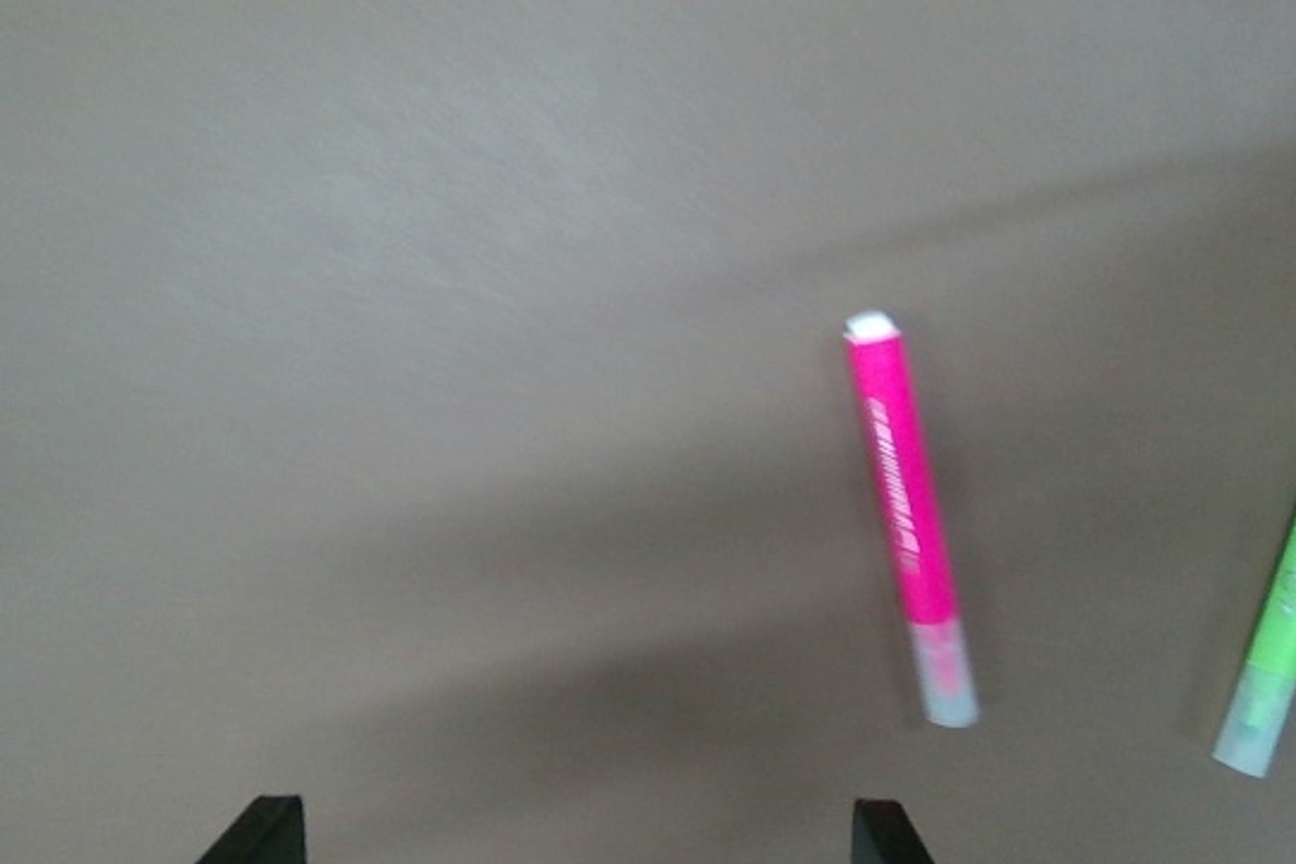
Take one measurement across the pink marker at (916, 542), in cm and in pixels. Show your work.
Physical span ≈ 13.6 cm
Edges: (869, 315), (955, 727)
Span in pixels = √((955 − 869)² + (727 − 315)²) = 421 px
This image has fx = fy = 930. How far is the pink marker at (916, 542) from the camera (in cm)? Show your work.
Distance = focal length × physical span / span in pixels = 930 × 13.6 / 421 = 30.0 cm
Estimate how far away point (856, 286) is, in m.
0.28
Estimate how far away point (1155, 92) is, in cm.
27.8
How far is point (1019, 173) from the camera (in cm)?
27.9
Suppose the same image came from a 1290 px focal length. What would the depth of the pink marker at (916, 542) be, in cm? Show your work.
Distance = focal length × physical span / span in pixels = 1290 × 13.6 / 421 = 41.7 cm
